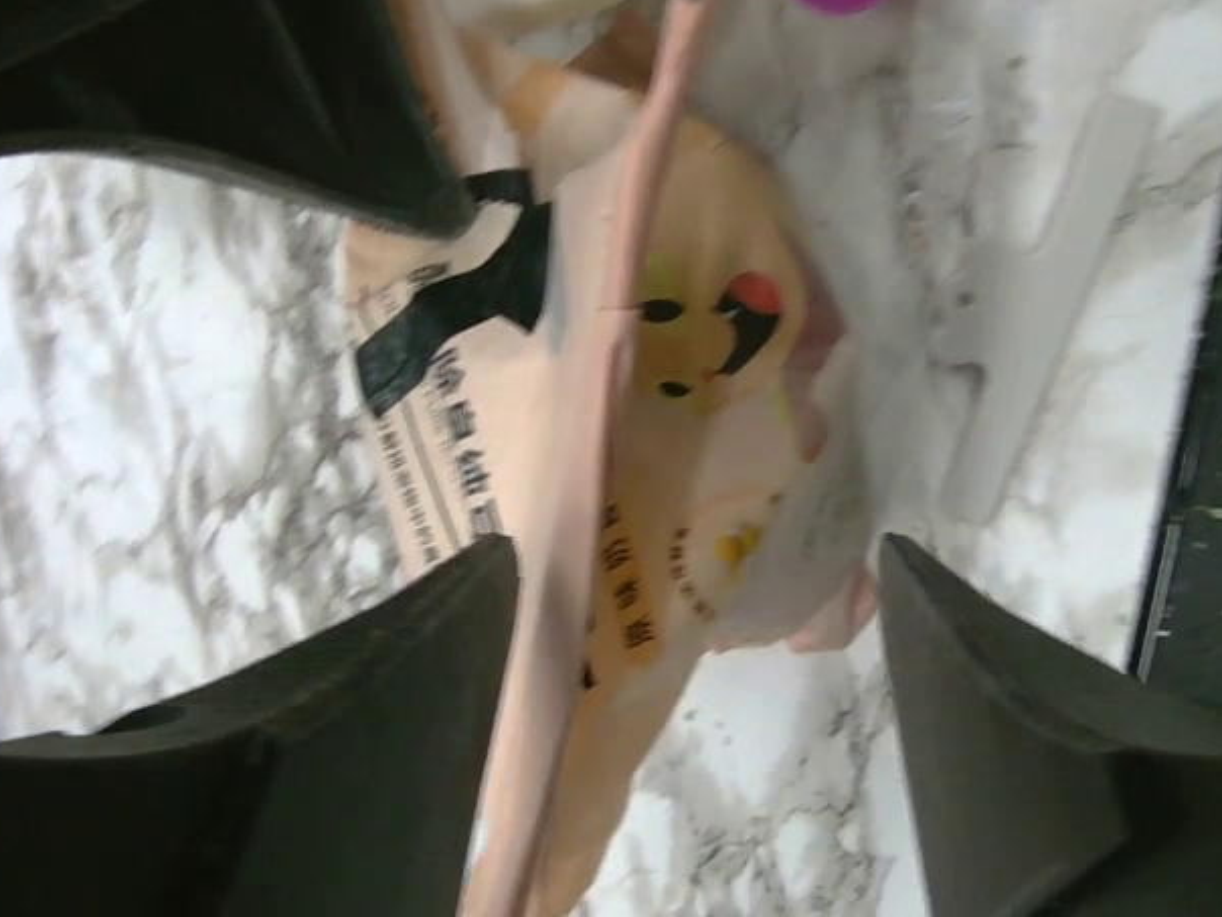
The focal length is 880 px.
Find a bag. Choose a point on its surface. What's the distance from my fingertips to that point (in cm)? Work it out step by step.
Where the fingertips would meet: at (695, 552), depth ≈ 14.9 cm
Bag: at (607, 355), depth ≈ 17.5 cm
Forward = object depth - fingertip depth = 17.5 - 14.9 = 2.6 cm
Right of the fingertips ≈ -1.9 cm
Down from the fingertips ≈ -3.6 cm
Straight-line distance = sqrt(forward^2 + right^2 + down^2) = sqrt(2.6^2 + (-1.9)^2 + (-3.6)^2) = 4.8 cm
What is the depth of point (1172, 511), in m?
0.30
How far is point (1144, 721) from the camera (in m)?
0.07
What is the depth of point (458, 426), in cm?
21.4
